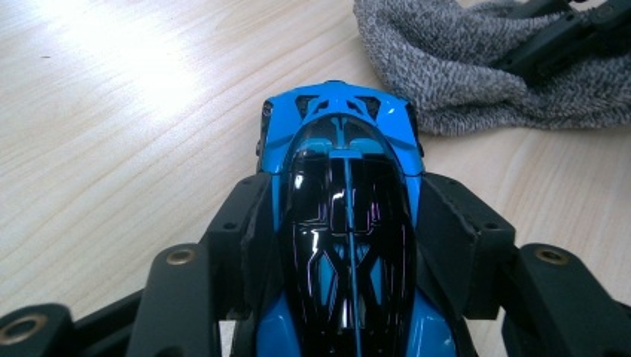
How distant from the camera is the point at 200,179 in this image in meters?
0.145

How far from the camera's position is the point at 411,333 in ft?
0.245

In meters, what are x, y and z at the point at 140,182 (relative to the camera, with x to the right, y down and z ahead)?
(-0.078, 0.002, 0.143)

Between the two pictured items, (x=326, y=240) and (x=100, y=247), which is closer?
(x=326, y=240)

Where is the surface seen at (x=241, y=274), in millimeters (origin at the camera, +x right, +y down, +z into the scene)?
(-16, 20, 68)

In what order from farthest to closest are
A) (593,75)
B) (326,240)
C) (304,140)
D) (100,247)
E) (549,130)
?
(549,130) > (593,75) > (100,247) > (304,140) > (326,240)

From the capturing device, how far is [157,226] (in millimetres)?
132

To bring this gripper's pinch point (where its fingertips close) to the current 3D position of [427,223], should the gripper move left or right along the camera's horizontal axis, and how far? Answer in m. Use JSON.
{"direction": "right", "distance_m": 0.021}

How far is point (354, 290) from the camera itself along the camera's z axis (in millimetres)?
75

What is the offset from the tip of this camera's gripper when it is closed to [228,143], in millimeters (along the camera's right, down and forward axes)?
(-52, -25, 44)

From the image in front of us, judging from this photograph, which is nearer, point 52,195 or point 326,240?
point 326,240

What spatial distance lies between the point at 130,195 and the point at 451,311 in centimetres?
13.1

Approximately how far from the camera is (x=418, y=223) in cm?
9.2

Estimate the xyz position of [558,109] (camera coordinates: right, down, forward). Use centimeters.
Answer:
(12.2, -3.5, 16.1)

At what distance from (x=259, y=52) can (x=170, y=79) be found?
0.055 meters

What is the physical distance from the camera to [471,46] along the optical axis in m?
0.159

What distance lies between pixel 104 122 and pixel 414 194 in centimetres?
15.3

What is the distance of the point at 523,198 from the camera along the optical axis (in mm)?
148

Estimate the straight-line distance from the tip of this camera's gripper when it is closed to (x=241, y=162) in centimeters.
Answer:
6.0

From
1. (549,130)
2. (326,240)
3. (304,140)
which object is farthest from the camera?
(549,130)

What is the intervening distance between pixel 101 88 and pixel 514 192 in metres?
0.217

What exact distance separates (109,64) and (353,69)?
0.465 ft

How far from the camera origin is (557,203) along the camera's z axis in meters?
0.147

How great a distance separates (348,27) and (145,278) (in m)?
0.192

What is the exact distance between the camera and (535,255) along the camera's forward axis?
0.204ft

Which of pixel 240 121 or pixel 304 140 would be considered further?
pixel 240 121

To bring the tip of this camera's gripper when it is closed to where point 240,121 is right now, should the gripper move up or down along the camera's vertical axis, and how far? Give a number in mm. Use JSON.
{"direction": "up", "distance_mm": 37}
